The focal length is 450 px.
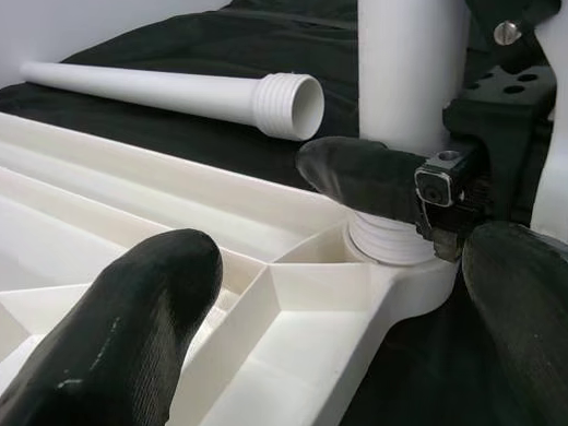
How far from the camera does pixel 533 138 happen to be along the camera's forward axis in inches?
4.28

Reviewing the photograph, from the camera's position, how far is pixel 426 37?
12.4 cm

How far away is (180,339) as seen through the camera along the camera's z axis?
0.081 meters

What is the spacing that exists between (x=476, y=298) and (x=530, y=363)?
0.024m

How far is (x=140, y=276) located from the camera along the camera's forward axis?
0.235 ft

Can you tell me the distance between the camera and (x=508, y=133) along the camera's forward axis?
11.1 centimetres

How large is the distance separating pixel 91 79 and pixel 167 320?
391mm

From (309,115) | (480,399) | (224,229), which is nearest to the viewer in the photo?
(480,399)

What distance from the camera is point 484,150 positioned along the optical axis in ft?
0.404

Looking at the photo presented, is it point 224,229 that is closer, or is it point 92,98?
point 224,229

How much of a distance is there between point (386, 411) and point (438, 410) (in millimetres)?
20

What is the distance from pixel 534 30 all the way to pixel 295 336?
133 millimetres

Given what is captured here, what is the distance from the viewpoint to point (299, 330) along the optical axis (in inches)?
7.12

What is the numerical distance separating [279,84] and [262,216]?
106mm

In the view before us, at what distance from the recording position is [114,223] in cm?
24.6

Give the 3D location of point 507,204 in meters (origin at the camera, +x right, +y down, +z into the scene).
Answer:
(0.060, -0.002, 0.116)

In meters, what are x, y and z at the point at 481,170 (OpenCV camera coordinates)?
(0.056, -0.012, 0.125)

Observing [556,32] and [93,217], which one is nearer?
[556,32]

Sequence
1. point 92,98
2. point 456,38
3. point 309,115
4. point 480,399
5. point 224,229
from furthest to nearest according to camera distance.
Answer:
point 92,98 > point 309,115 > point 224,229 > point 480,399 > point 456,38

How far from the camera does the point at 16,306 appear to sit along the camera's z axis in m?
0.209

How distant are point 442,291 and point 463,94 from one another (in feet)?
0.290

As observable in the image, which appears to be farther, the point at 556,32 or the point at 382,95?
the point at 382,95

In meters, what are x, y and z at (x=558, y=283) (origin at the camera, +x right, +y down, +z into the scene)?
(0.042, 0.011, 0.067)
